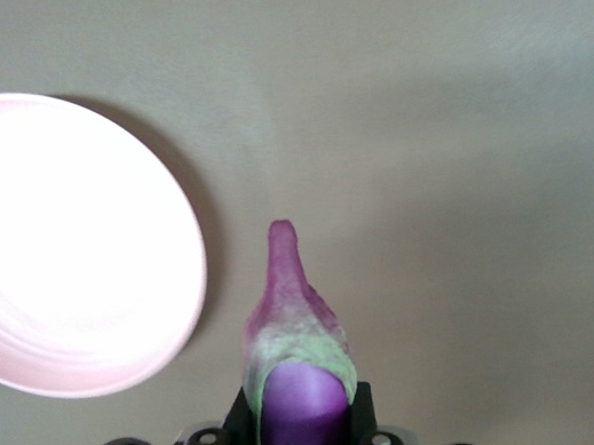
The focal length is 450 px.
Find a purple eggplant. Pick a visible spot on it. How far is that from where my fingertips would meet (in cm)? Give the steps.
Where the fingertips would meet: pixel (305, 423), depth ~ 16.4 cm
Purple eggplant: pixel (300, 376), depth ~ 13.0 cm
Forward = object depth - fingertip depth = 13.0 - 16.4 = -3.4 cm
Right of the fingertips ~ 0.1 cm
Down from the fingertips ~ -2.7 cm
Straight-line distance = sqrt(forward**2 + right**2 + down**2) = sqrt((-3.4)**2 + 0.1**2 + (-2.7)**2) = 4.3 cm
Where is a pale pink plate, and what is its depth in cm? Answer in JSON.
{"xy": [86, 270], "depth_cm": 30.1}
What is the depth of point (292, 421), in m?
0.128
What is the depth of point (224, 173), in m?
0.290
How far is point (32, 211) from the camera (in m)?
0.288
